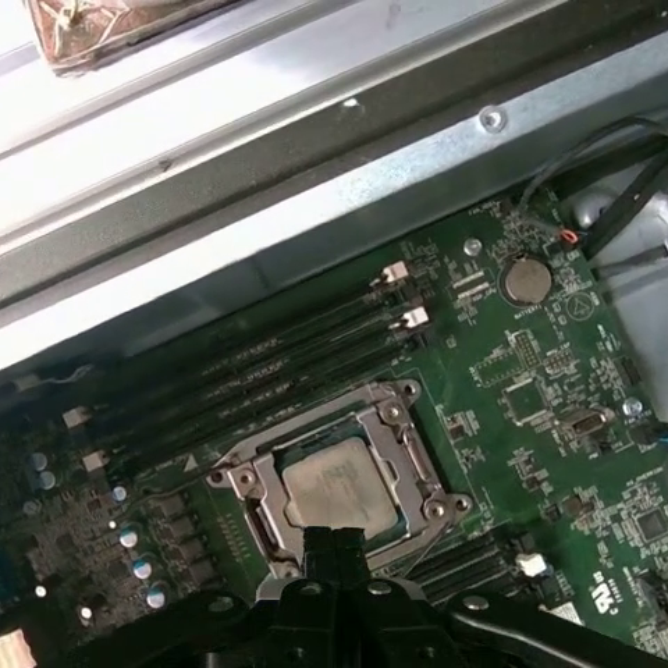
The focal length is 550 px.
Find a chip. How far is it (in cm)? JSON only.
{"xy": [336, 487], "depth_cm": 23.7}
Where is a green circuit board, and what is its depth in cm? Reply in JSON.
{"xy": [533, 418], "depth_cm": 24.5}
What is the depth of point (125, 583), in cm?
24.5
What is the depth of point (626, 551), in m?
0.244
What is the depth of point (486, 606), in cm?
10.7
